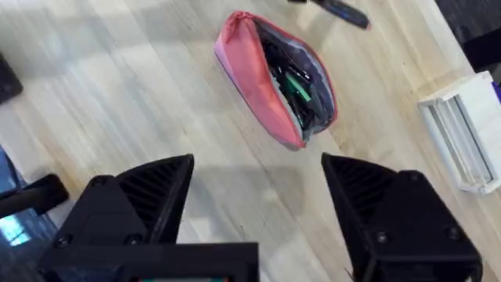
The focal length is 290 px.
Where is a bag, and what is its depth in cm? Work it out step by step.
Location: (275, 98)
Opposite edges: (232, 14), (320, 131)
Size in pixels = √((320 − 232)² + (131 − 14)²) = 146 px
True size ≈ 22.2 cm
Depth = focal length × true size / size in pixels = 290 × 22.2 / 146 = 44.1 cm
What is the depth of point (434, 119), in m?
0.524
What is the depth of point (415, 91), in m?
0.532
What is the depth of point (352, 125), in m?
0.512
